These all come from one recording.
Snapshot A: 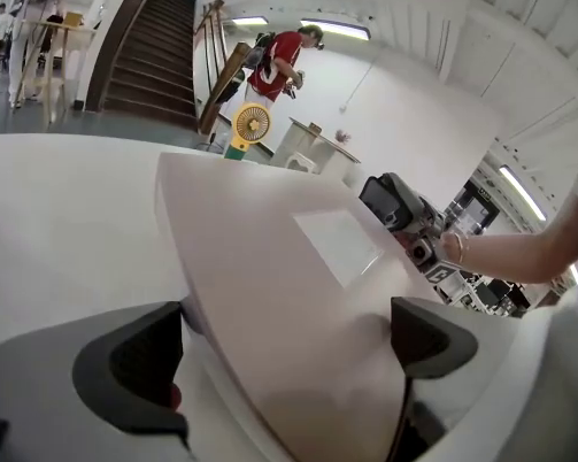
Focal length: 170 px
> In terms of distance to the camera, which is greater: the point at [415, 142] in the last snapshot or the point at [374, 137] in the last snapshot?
the point at [374, 137] in the last snapshot
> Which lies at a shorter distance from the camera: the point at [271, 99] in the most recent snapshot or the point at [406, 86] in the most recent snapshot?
the point at [271, 99] in the most recent snapshot
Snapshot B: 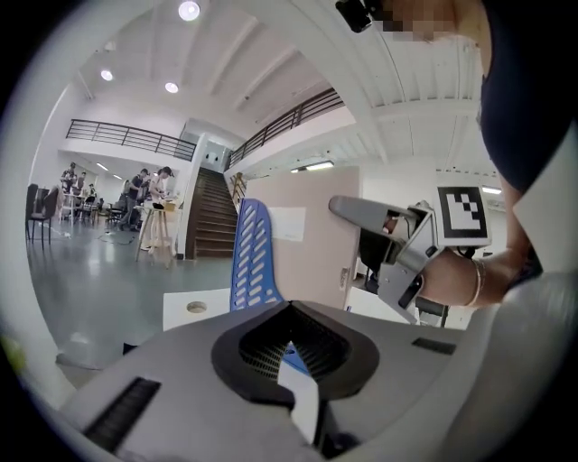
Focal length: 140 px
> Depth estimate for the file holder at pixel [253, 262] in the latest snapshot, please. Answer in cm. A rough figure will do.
about 27 cm
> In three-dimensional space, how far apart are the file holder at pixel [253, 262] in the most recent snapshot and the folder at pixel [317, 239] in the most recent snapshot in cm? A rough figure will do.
about 14 cm
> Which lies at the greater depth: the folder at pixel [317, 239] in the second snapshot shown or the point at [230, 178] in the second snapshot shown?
the point at [230, 178] in the second snapshot shown
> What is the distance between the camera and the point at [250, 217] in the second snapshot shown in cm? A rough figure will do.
about 29 cm
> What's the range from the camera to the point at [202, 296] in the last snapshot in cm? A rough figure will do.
about 38 cm
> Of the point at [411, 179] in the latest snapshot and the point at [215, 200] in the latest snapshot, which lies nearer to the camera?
the point at [411, 179] in the latest snapshot
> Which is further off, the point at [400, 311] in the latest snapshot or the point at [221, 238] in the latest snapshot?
the point at [221, 238] in the latest snapshot
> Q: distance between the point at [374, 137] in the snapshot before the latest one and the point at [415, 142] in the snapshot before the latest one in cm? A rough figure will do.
about 55 cm
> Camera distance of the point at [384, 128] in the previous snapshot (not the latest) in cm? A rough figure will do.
about 192 cm
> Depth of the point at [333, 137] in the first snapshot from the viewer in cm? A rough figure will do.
about 231 cm
